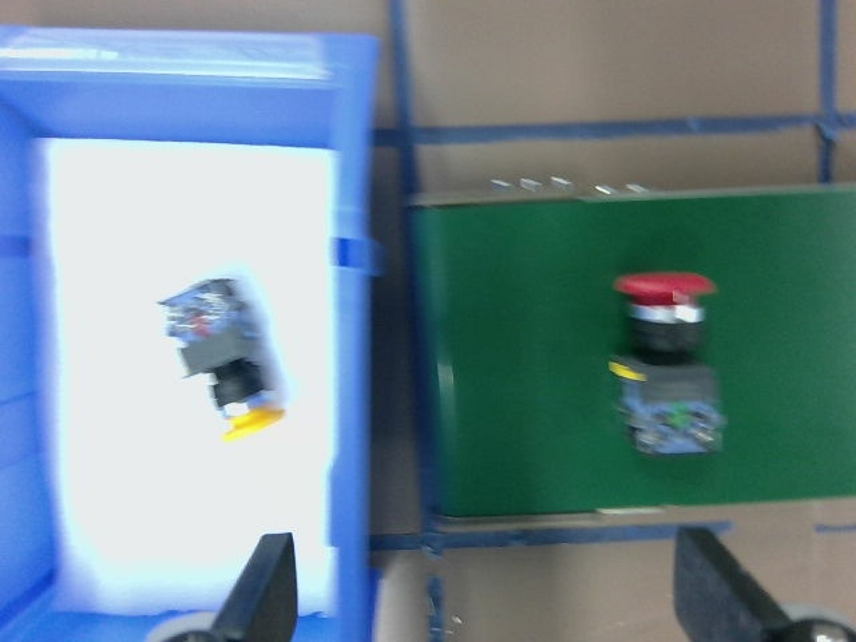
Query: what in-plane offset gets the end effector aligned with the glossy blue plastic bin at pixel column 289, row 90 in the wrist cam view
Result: Needs 80 mm to the left and 151 mm up to point at the glossy blue plastic bin.
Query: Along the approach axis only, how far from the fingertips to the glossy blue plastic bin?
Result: 148 mm forward.
